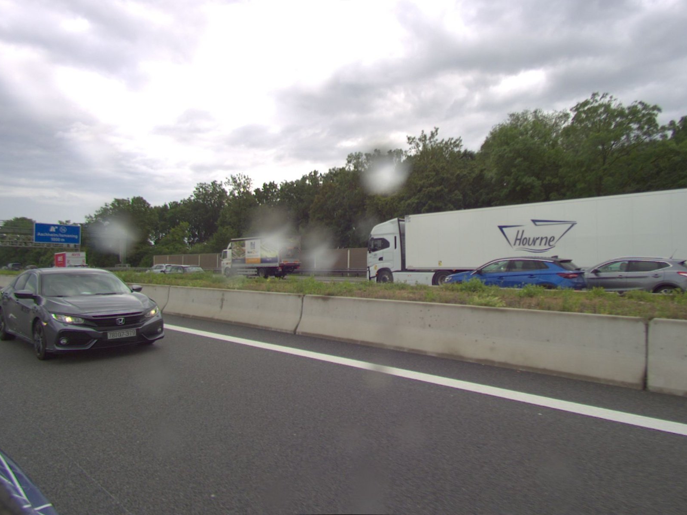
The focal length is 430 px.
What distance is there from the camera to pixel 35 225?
245 ft

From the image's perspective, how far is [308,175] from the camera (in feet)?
244

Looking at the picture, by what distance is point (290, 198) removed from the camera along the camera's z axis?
76861 millimetres

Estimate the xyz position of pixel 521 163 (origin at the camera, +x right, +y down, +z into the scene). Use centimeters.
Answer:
(1466, -751, 3514)

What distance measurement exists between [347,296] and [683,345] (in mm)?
5324

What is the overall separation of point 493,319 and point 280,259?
3233 centimetres

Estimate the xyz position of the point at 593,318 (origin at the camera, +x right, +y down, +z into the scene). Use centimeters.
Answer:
(314, 74, 536)

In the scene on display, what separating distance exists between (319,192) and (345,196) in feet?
45.8

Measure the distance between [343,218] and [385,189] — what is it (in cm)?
871

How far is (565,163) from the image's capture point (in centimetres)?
3312

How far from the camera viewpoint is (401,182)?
44693 mm

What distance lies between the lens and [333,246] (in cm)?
4783

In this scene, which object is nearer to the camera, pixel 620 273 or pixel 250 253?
pixel 620 273

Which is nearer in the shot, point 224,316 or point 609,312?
point 609,312

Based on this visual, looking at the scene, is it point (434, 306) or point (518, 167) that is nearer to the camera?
point (434, 306)

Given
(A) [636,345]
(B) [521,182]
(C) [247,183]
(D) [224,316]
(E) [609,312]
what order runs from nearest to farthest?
1. (A) [636,345]
2. (E) [609,312]
3. (D) [224,316]
4. (B) [521,182]
5. (C) [247,183]

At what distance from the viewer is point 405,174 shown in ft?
171

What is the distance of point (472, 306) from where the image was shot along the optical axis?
647cm

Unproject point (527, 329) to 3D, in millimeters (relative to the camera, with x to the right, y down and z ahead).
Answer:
(2527, 967, 5878)

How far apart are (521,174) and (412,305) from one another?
31.6 m

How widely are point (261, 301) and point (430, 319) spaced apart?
449cm

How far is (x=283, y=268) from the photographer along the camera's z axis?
38491 millimetres

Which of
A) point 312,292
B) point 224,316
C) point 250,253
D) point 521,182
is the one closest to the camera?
point 312,292
